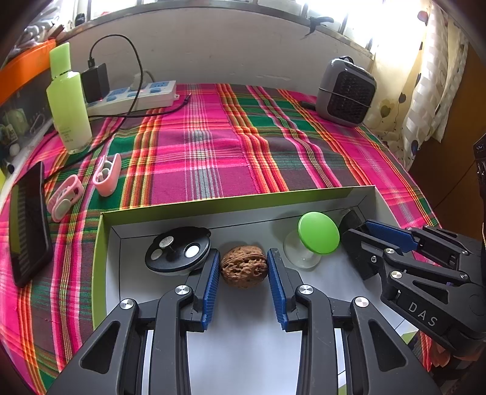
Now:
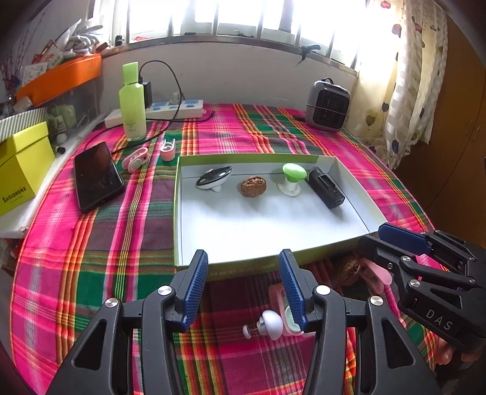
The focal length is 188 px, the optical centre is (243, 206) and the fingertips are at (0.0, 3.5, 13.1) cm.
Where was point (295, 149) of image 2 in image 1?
[309, 161]
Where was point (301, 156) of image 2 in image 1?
[325, 188]
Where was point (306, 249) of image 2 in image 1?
out of view
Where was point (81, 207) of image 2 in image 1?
[16, 280]
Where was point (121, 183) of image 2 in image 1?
[46, 244]
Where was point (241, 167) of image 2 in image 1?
[225, 218]
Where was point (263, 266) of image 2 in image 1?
out of view
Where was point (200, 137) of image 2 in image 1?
[161, 143]
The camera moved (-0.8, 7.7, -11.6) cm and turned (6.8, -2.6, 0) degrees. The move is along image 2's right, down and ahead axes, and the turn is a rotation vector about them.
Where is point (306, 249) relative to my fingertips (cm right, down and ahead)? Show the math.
In image 1: out of view, so can't triangulate
Depth by eye ≈ 14.4 cm
Right of the camera ≈ 5.2 cm
Down from the camera ≈ 3.5 cm
Offset = (right, down, depth) − fingertips = (5.2, 3.5, 14.4) − (0.0, 3.5, 13.1) = (5.2, 0.0, 1.3) cm
If I closed now, would that point be between the fingertips? no
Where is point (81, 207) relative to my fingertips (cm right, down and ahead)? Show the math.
In image 1: (16, 280)
Lens distortion: too large to triangulate
Depth by eye ≈ 17.4 cm
Right of the camera ≈ -20.7 cm
Down from the camera ≈ 0.0 cm
Offset = (right, down, depth) − fingertips = (-20.7, 0.0, 17.4) − (0.0, 3.5, 13.1) = (-20.7, -3.5, 4.3) cm
If I closed now, would that point be between the fingertips? no
